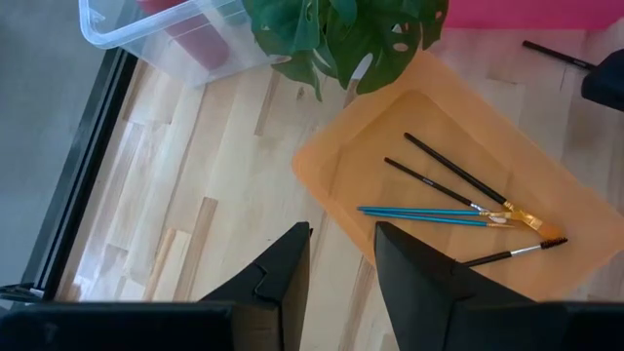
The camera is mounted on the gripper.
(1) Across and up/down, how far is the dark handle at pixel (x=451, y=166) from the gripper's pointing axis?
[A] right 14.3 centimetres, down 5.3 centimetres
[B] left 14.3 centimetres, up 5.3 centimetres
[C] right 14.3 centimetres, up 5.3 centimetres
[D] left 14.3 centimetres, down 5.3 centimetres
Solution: [A]
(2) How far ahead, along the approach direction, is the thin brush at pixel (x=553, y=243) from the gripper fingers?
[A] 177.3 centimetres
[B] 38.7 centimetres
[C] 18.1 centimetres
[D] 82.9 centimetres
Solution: [C]
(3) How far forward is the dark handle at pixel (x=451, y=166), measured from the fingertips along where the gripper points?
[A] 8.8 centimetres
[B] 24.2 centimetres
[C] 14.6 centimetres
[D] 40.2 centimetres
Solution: [B]
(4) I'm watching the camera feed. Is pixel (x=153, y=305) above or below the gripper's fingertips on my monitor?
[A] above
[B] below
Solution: [B]
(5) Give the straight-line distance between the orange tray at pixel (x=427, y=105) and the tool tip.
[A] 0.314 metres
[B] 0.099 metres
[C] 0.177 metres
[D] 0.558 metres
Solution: [A]
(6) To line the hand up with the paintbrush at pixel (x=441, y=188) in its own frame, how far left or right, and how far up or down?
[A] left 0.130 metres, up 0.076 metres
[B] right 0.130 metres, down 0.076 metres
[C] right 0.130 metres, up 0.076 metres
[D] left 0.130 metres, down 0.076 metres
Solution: [B]
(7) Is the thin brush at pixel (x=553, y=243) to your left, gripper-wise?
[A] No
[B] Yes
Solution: [A]
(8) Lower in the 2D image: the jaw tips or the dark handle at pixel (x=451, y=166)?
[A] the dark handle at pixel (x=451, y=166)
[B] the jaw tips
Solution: [B]
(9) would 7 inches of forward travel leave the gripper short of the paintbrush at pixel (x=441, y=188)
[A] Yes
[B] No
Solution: [A]
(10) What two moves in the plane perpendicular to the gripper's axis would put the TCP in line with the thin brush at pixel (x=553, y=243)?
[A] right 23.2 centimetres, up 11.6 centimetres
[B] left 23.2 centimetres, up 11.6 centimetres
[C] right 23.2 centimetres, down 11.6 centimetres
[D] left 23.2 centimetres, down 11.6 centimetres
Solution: [C]
